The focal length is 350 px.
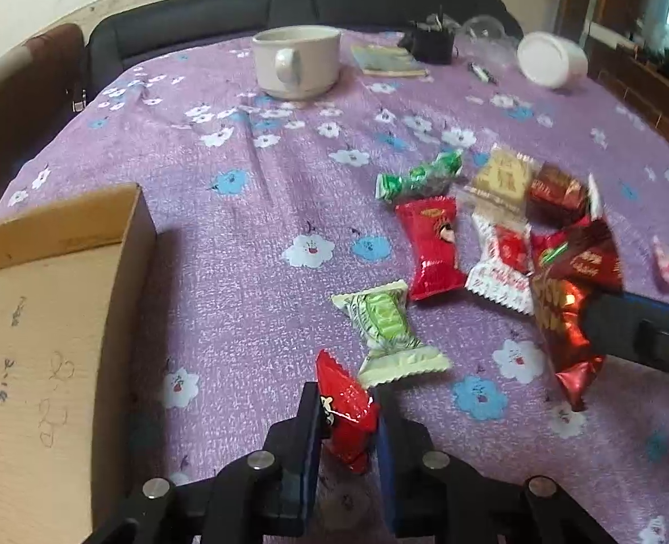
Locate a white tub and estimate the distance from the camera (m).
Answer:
(551, 60), 0.351 m

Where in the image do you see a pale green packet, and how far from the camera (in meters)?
(386, 327), 0.135 meters

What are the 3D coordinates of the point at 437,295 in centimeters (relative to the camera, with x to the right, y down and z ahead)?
(5.0, 1.1, 16.4)

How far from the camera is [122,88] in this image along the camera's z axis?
1.249 ft

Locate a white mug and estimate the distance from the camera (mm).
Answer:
[295,62], 265 mm

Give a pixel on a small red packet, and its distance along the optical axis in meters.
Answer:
(347, 412), 0.109 meters

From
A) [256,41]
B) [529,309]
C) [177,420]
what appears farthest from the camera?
[256,41]

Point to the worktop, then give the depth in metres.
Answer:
[250,236], 0.188 metres

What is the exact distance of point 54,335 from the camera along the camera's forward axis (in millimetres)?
141

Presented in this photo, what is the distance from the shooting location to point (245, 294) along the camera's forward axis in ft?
0.536

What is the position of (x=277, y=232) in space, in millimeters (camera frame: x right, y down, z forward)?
(-31, -22, 190)

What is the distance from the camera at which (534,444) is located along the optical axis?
0.378 feet

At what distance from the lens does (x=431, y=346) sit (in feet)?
0.480

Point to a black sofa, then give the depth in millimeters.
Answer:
(295, 3), 1012 millimeters

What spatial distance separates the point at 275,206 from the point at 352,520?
0.547 feet

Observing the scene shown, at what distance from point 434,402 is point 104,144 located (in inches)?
13.67

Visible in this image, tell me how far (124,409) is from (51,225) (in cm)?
13.7

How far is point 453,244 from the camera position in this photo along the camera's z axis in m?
0.166

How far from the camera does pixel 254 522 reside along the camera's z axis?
5.8 cm

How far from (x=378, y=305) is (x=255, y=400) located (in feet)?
0.207

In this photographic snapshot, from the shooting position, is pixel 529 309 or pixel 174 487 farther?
pixel 529 309

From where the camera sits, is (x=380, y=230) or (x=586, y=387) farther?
(x=380, y=230)

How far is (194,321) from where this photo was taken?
15.3 cm
